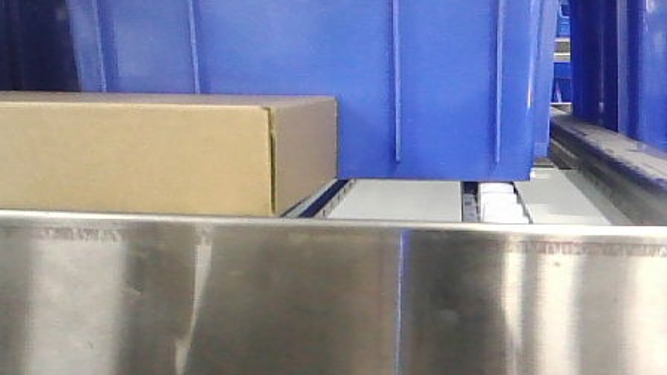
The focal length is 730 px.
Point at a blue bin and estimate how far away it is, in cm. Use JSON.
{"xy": [308, 37], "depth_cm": 45.0}
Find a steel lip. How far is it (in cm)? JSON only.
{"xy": [405, 316], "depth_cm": 25.2}
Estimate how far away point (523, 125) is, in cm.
44.8
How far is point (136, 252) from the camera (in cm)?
25.8
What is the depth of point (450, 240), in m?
0.243
